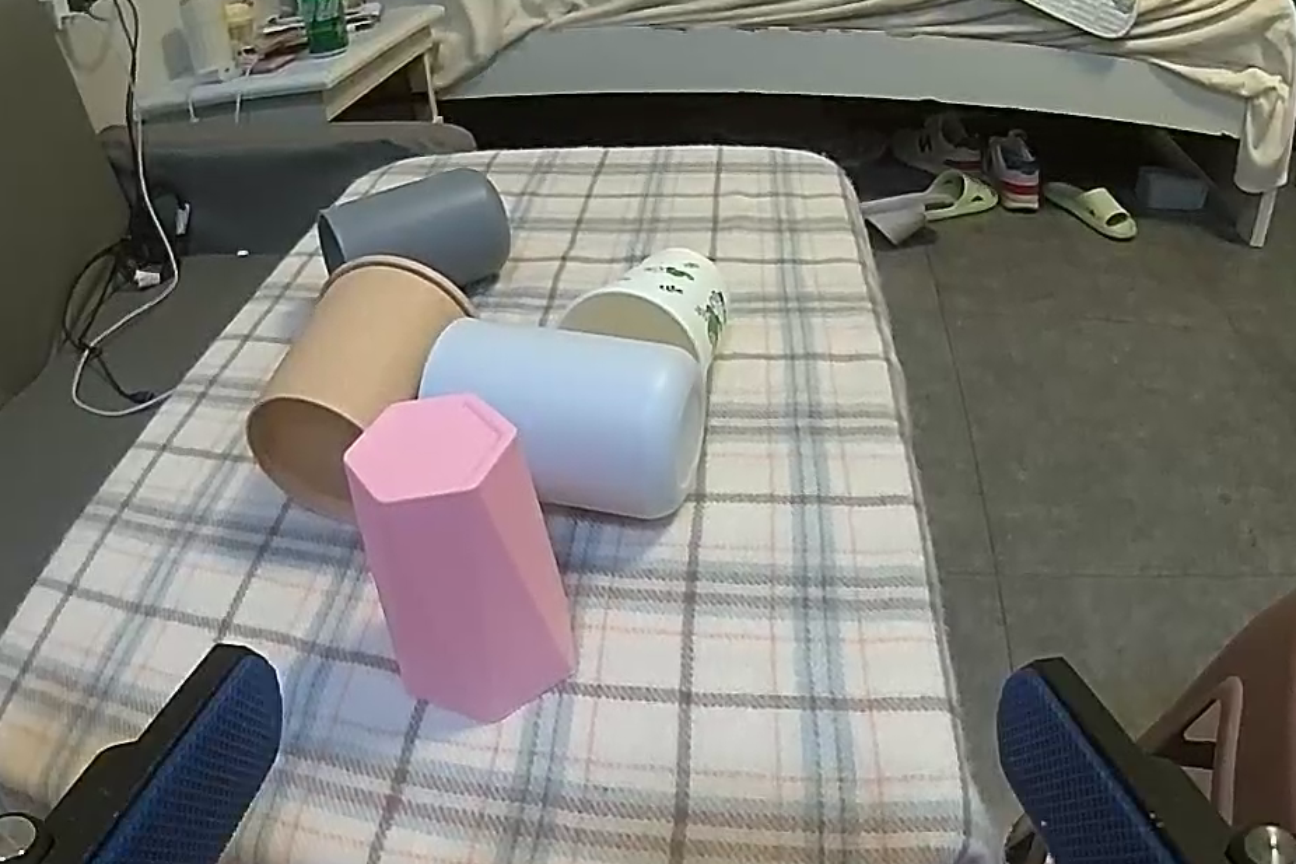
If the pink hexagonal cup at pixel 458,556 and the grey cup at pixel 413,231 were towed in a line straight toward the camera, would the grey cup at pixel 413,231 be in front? No.
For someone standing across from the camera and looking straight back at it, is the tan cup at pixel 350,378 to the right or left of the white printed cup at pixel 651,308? Right.
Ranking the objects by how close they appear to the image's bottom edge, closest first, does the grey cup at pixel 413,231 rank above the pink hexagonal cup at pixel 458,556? No.
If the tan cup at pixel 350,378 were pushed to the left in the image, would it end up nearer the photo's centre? No.
